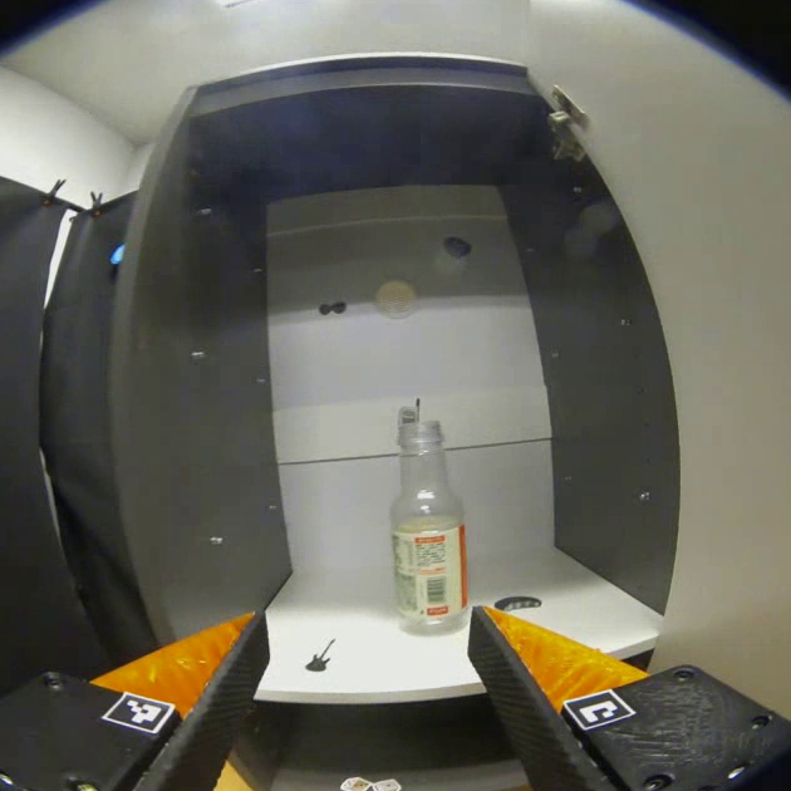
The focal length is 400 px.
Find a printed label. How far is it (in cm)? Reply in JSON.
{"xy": [427, 553], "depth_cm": 30.4}
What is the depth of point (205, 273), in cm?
31.9
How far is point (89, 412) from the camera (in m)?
0.710
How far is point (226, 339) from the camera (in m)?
0.368
